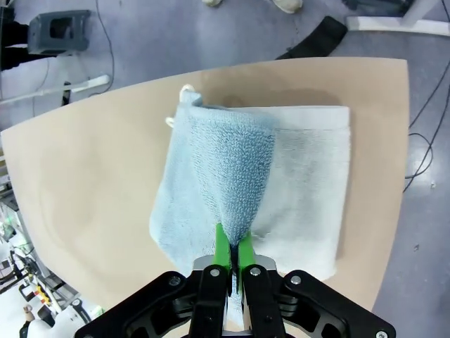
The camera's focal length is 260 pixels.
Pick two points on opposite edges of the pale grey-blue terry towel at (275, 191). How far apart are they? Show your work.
Real size ≈ 17.7 cm
Edge pixels: (163, 180), (344, 199)
Size in the image = √((344 − 163)² + (199 − 180)²) = 182 px
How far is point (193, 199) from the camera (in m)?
0.244
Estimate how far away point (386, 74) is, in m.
0.189
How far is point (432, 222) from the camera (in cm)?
92.5
